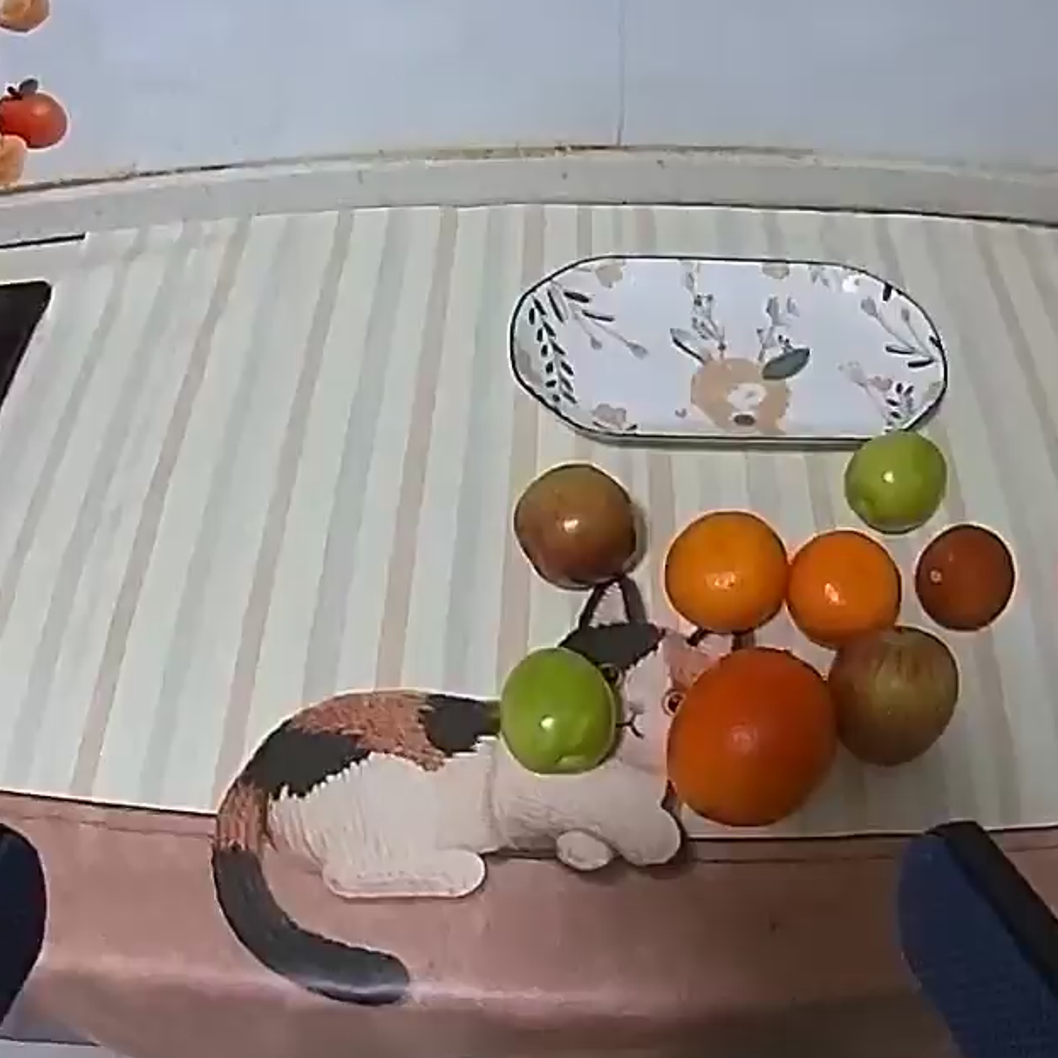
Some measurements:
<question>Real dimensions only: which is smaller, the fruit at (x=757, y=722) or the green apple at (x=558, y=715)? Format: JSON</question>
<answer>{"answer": "green apple"}</answer>
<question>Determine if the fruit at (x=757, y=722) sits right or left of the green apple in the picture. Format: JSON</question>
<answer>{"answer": "right"}</answer>
